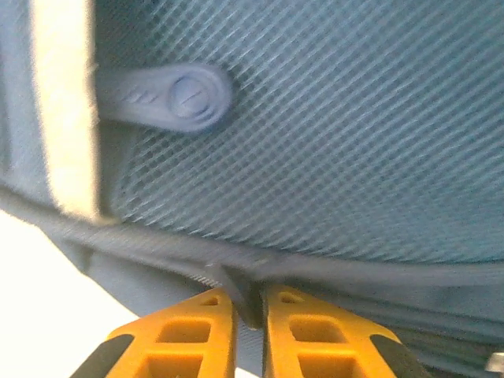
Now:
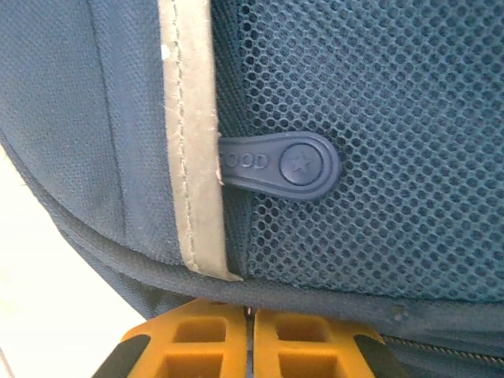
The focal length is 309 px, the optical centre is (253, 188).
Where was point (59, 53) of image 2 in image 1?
out of view
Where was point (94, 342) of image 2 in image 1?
[39, 332]
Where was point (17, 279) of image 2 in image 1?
out of view
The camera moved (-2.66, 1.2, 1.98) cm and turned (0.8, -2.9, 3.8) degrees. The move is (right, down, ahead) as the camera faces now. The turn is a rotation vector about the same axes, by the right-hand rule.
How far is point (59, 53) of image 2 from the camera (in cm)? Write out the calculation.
Same point in image 1: out of view, so can't triangulate
Depth ~ 7.5 cm
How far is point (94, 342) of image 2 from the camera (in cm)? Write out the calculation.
Same point in image 1: (39, 332)
Lens distortion: small
Corrected for the turn = (39, 332) rotated by (-0.8, 2.9, -3.8) degrees = (70, 346)
Parallax in x = 70 - 94 = -24 px
Pixels from centre = 70 - 253 = -183 px
Depth = (focal length * move right - pixels from centre * move ahead) / parallax = (309 * (-2.66) - (-183) * 1.98) / (-24) = (-821.94 - (-362.34)) / (-24) = -459.6 / (-24) = 19.2 cm
